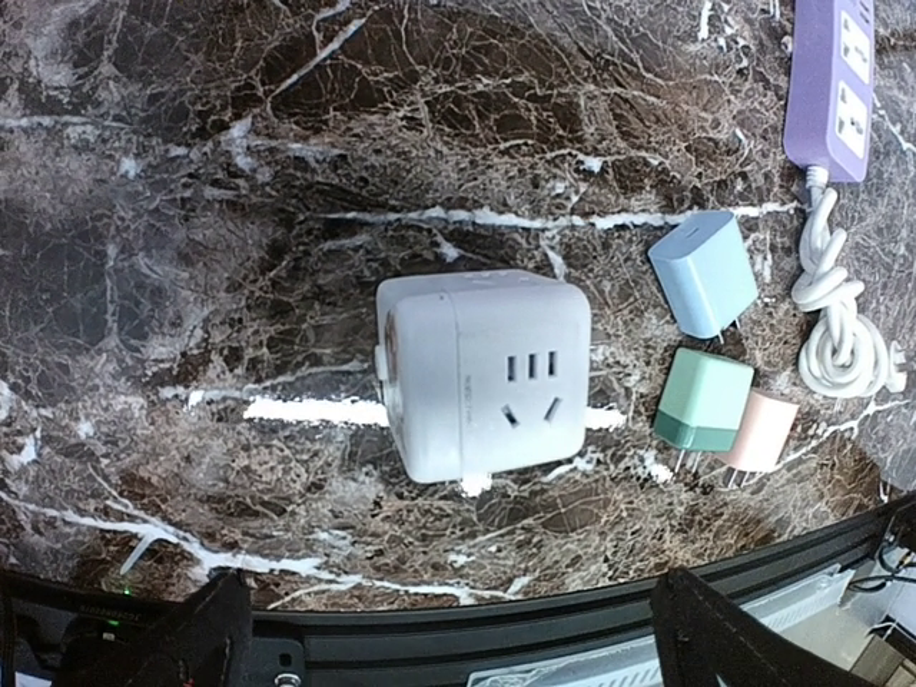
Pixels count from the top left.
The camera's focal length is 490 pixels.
Compute the displacement from the fingertips to the marble in the end-effector frame.
left 8.2 centimeters, up 8.2 centimeters and forward 10.2 centimeters

Compute the displacement from the fingertips to the white plug at pixel (481, 351) in the end-effector frame.
right 0.7 centimeters, up 3.2 centimeters and forward 5.8 centimeters

Compute the displacement from the fingertips to the blue plug at pixel (702, 264) in the end-effector frame.
right 10.2 centimeters, up 4.4 centimeters and forward 11.7 centimeters

